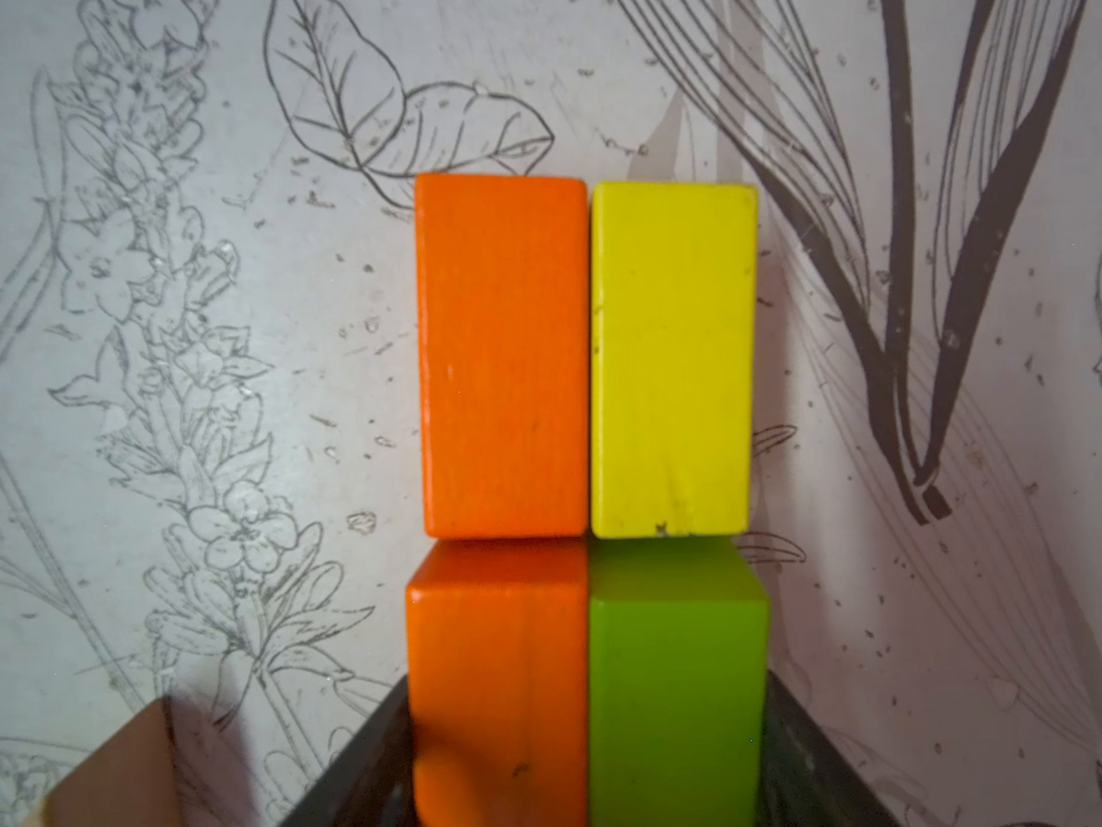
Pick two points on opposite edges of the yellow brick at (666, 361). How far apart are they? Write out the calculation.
Physical size ≈ 2.9 cm
Opposite edges: (591, 360), (753, 363)
Size in pixels = √((753 − 591)² + (363 − 360)²) = 162 px
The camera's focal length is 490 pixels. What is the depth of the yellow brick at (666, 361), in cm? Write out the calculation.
Depth = focal length × physical size / size in pixels = 490 × 2.9 / 162 = 8.8 cm
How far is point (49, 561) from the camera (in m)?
0.112
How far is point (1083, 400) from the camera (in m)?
0.128
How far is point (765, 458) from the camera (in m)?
0.123
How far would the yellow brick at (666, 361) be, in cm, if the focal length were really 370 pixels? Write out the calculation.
Depth = focal length × physical size / size in pixels = 370 × 2.9 / 162 = 6.6 cm
